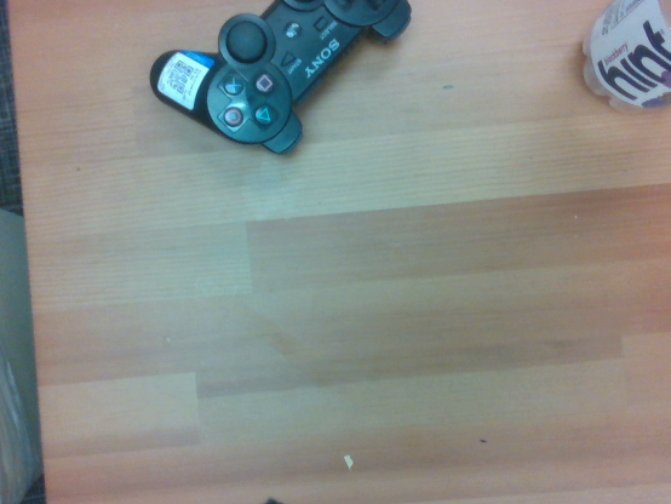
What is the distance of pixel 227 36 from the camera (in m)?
0.399

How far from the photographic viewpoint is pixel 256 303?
0.442 metres

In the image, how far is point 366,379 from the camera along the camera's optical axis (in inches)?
17.36

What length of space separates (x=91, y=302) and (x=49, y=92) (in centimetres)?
13.0

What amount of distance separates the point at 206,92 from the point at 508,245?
0.198 metres

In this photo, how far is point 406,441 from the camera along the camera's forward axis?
1.443ft

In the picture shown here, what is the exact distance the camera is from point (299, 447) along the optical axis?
1.441 ft

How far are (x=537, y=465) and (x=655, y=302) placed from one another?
12.0 cm

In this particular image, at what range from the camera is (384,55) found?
447 millimetres

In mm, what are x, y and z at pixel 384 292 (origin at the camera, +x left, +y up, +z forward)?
(-30, -25, 443)

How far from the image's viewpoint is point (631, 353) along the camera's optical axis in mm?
443

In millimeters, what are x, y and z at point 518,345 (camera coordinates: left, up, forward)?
(-109, -56, 442)

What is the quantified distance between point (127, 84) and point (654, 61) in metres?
0.295

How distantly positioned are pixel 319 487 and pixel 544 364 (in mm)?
153

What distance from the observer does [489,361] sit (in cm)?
44.2

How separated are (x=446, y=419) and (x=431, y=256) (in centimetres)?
9.8

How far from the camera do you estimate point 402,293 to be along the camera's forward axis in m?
0.443

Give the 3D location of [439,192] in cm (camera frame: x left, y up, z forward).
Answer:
(-6.3, 3.6, 44.5)
